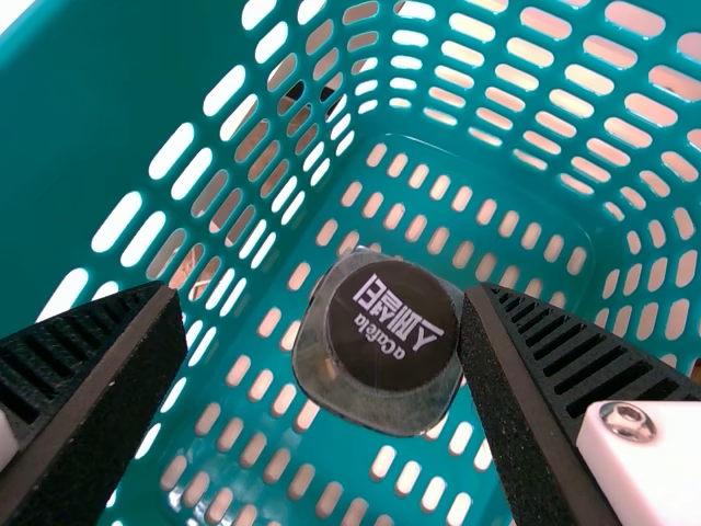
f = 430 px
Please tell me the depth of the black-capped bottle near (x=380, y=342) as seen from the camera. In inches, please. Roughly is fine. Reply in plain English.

The estimated depth of the black-capped bottle near (x=380, y=342) from the camera is 5 inches.

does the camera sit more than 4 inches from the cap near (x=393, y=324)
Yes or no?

yes

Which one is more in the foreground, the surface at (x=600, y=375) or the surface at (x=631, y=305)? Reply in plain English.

Checking the surface at (x=600, y=375) against the surface at (x=631, y=305), the one with less depth is the surface at (x=600, y=375).

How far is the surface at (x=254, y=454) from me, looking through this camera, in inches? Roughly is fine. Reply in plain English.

From the lens, the surface at (x=254, y=454) is about 11 inches away.

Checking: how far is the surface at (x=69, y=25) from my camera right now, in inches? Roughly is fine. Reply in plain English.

Measured from the camera, the surface at (x=69, y=25) is 5 inches away.

